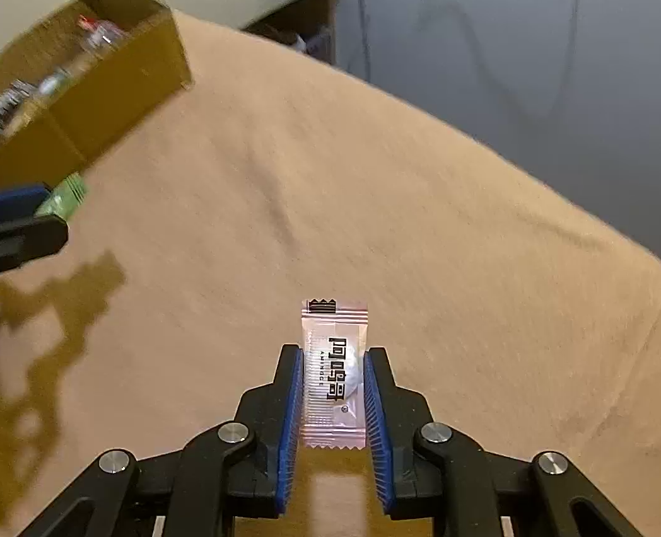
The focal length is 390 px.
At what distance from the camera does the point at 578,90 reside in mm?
462

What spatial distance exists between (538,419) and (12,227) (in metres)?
0.239

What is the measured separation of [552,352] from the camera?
0.163 m

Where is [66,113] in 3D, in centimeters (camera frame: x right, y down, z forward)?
(-16.4, -9.6, 18.6)

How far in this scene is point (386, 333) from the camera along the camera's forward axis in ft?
0.564

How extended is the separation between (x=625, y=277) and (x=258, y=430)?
211 mm

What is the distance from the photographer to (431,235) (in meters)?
0.192

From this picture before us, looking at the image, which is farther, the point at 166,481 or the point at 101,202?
the point at 101,202

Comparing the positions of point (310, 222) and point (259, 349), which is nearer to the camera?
point (259, 349)

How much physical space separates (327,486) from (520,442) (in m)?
0.088

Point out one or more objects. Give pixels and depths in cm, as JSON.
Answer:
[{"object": "box", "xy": [117, 82], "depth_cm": 20.4}, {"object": "pink candy packet", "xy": [334, 366], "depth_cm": 12.0}, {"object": "green packet", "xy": [64, 195], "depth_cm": 14.5}, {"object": "tan cloth-covered table", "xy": [389, 209], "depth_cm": 19.9}]

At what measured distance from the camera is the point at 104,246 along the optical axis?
0.198 m

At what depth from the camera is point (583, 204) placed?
608 mm

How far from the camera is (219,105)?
0.786 ft

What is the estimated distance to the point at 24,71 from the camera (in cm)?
24.7

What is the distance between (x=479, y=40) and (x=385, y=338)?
0.578m

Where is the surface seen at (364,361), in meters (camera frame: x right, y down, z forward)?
(0.011, 0.029, 0.117)

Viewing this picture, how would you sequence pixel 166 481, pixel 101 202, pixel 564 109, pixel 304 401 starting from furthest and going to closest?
pixel 564 109, pixel 101 202, pixel 304 401, pixel 166 481
